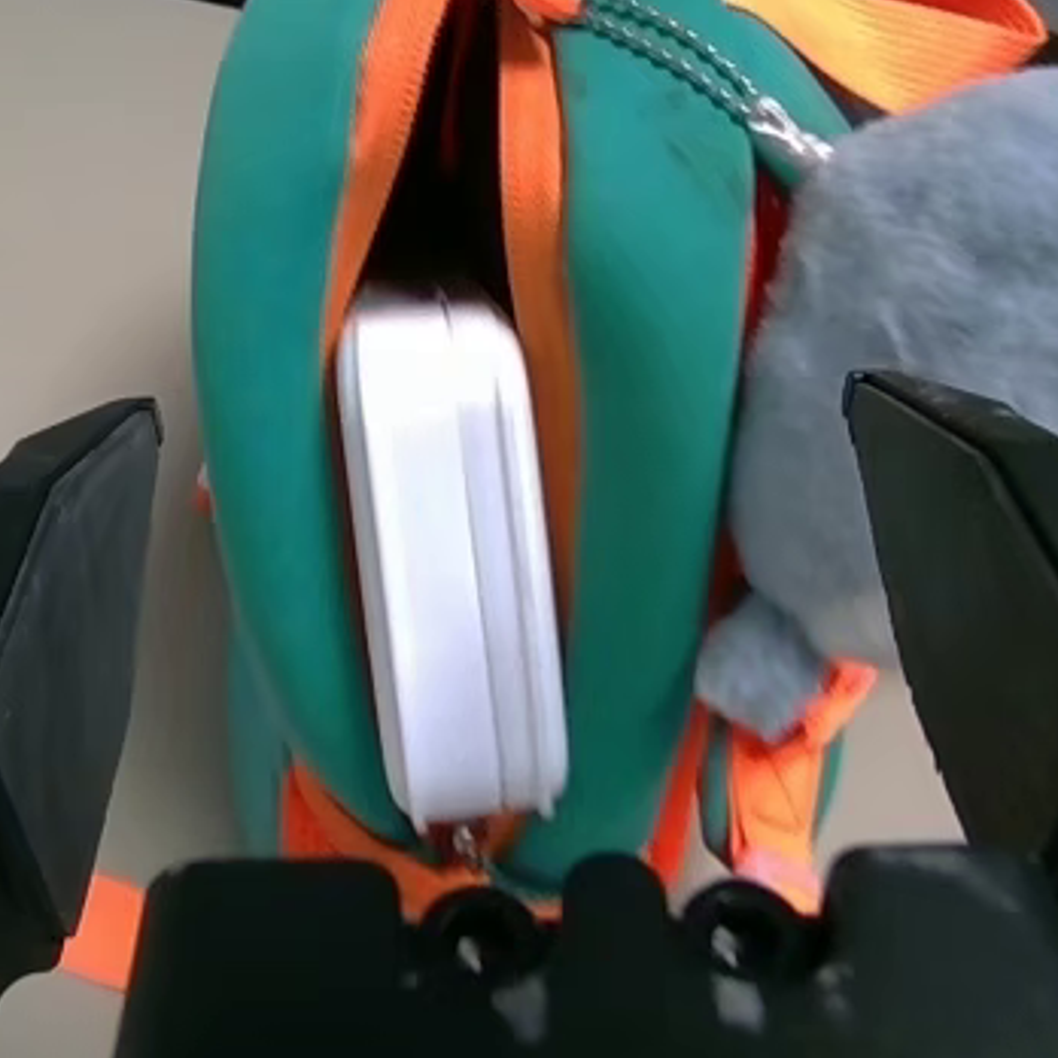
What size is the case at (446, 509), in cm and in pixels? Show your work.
Physical size ≈ 8.2 cm
Edges: (421, 302), (485, 815)
Size in the image = √((485 − 421)² + (815 − 302)²) = 517 px
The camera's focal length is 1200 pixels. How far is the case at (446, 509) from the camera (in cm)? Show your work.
Distance from the camera = focal length × physical size / size in the image = 1200 × 8.2 / 517 = 19.0 cm
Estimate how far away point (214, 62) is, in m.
0.671
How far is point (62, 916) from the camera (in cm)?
9.2
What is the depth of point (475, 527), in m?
0.180
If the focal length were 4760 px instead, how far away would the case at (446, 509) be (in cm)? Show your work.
Distance from the camera = focal length × physical size / size in the image = 4760 × 8.2 / 517 = 75.5 cm
